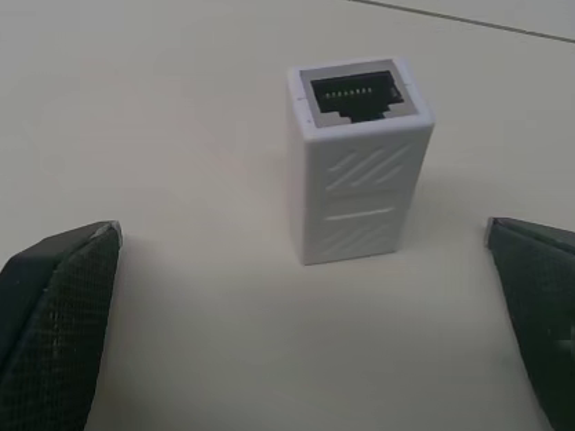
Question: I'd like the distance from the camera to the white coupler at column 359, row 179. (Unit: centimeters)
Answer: 8.7 cm

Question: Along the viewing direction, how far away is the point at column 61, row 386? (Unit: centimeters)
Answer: 7.1 cm

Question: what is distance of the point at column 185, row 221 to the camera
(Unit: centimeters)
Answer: 10.6 cm

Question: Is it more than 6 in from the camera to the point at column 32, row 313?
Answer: no

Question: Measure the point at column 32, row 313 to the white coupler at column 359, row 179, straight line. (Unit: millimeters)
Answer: 51 mm

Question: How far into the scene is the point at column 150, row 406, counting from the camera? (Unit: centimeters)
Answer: 8.7 cm

